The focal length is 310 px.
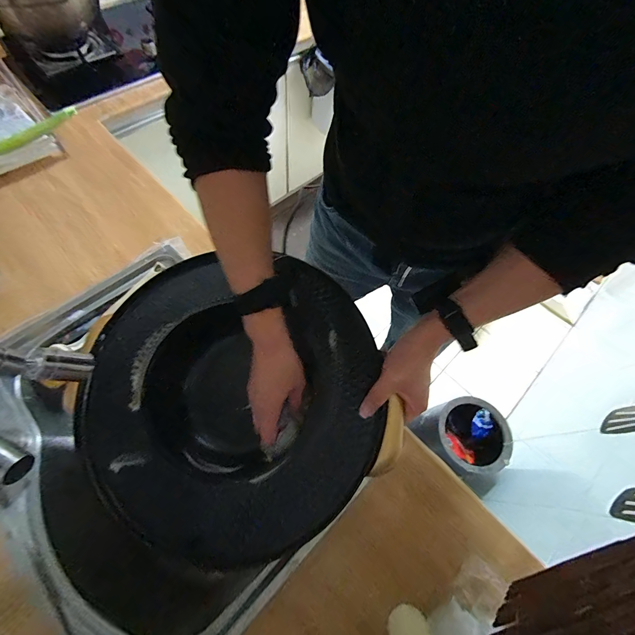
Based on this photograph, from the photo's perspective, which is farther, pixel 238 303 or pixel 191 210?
pixel 191 210

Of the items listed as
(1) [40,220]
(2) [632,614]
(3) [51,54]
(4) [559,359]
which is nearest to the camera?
(2) [632,614]

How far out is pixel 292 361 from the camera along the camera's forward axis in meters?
0.405

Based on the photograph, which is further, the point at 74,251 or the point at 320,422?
the point at 74,251

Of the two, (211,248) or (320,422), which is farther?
(211,248)

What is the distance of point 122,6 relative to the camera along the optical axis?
3.382 feet

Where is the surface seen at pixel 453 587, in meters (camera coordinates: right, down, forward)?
(0.178, 0.354, 0.412)

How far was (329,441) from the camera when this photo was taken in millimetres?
409

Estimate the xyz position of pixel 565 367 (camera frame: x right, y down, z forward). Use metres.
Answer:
(0.994, 0.200, 1.261)

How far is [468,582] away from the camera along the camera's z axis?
0.410 metres

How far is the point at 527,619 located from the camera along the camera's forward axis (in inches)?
11.43

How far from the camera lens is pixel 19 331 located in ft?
1.756

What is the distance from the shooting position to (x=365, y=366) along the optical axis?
1.446 ft

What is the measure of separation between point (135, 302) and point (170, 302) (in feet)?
0.182

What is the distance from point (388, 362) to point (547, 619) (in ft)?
0.885

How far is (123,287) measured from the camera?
0.598 metres

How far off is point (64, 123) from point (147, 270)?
39.8cm

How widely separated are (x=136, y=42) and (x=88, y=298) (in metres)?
1.106

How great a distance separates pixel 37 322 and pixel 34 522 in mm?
312

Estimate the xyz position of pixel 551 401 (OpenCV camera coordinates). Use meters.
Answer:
(0.883, 0.317, 1.189)

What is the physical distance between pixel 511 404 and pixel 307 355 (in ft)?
3.980

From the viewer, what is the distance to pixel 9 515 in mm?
435

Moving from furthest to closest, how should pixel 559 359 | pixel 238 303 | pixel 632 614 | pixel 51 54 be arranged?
pixel 559 359
pixel 51 54
pixel 238 303
pixel 632 614
